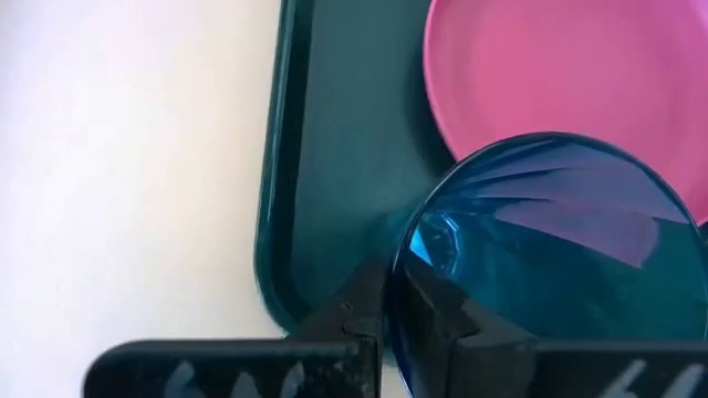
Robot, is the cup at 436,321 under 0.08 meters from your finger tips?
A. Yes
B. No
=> A
